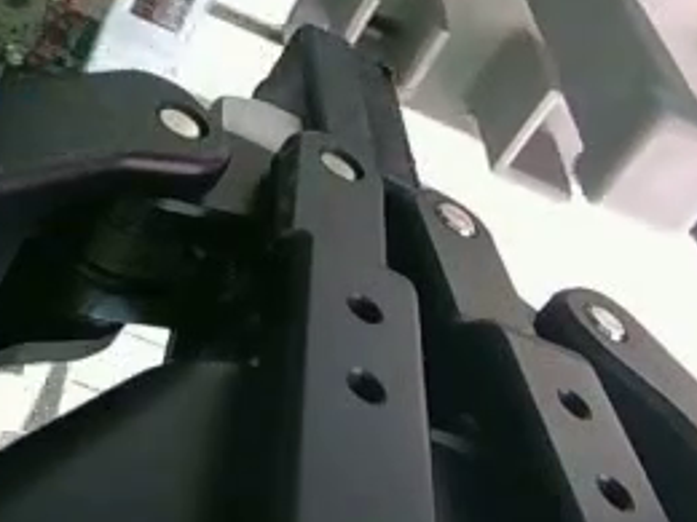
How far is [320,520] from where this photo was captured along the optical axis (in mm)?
72

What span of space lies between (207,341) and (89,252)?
0.051 ft

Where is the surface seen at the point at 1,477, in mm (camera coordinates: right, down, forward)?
(-24, 15, 73)

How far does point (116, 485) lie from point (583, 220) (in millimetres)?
379

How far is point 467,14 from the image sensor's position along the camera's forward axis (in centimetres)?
37.2

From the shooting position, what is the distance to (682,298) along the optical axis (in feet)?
1.526

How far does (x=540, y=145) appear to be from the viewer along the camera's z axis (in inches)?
15.36

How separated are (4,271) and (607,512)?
0.059 m

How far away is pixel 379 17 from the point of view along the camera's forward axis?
359 millimetres

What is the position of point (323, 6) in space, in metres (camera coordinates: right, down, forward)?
(-0.009, -0.090, 0.369)

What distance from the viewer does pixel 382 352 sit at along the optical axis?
3.70 inches

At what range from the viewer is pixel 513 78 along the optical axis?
0.376 meters

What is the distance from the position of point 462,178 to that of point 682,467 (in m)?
0.313

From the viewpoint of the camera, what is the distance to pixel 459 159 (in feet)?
1.364

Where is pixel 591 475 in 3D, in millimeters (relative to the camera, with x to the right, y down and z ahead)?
(20, 17, 91)

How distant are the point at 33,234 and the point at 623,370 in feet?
0.210

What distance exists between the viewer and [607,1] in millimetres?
301

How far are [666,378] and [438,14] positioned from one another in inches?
9.54
